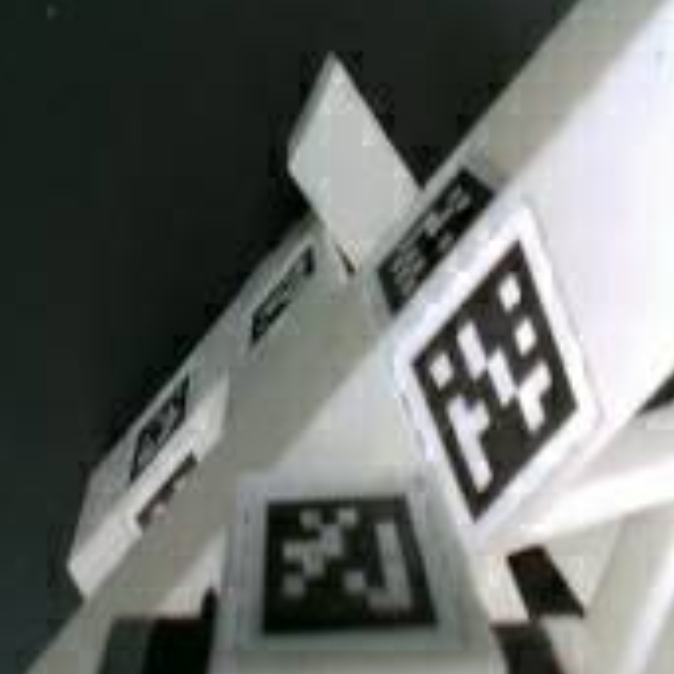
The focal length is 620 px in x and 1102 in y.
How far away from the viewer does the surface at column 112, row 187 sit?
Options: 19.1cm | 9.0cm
19.1cm

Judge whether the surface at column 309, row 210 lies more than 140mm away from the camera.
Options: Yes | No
Yes

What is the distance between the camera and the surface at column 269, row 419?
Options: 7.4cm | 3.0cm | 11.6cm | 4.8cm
11.6cm

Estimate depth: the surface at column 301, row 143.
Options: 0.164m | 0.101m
0.164m

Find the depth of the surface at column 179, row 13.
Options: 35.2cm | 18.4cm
18.4cm

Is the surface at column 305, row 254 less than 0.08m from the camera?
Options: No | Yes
No

